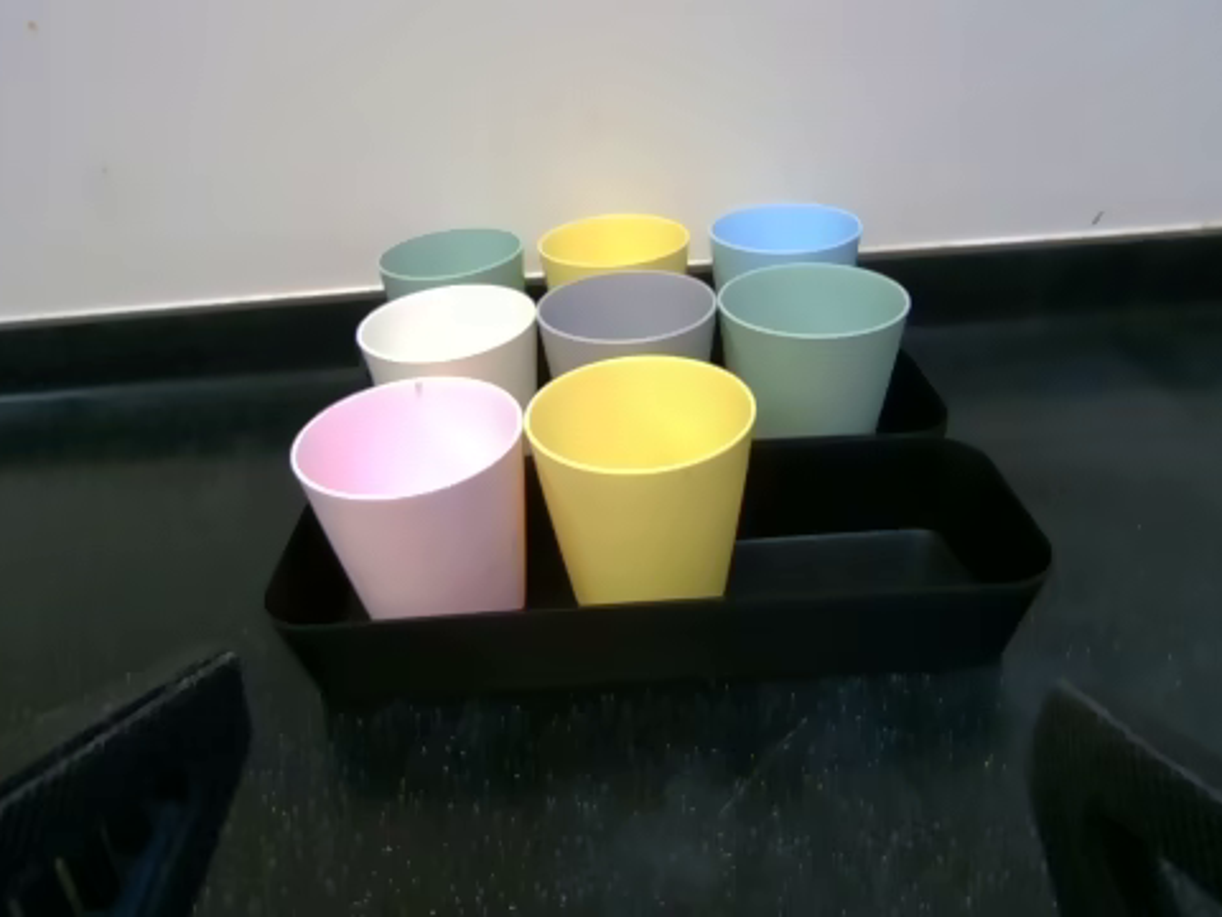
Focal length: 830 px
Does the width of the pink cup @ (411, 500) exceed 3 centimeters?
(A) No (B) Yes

B

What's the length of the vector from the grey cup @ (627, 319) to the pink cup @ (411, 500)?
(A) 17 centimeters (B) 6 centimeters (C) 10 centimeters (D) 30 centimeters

A

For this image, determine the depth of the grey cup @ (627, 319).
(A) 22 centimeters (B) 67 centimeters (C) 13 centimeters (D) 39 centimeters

D

